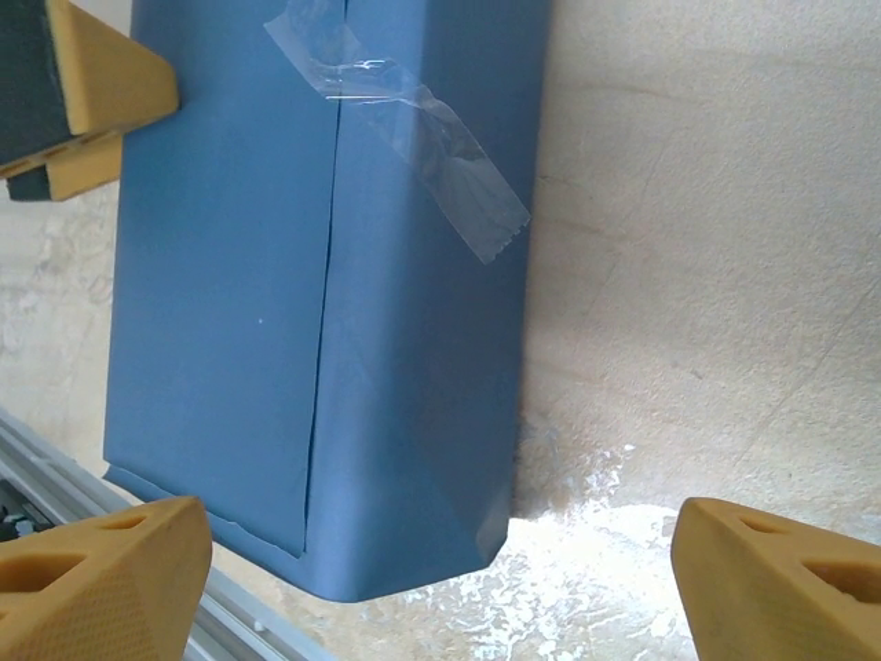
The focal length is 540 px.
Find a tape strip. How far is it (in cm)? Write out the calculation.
Position in the image: (420, 127)
Endpoints: (383, 138), (430, 91)
Apparent span = √((430 − 383)² + (138 − 91)²) = 66 px
Actual span ≈ 1.6 cm
Depth = focal length × actual span ÷ apparent span = 540 × 1.6 ÷ 66 = 13.1 cm
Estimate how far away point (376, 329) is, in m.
0.132
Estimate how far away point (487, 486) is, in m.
0.163
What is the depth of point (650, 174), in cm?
16.3
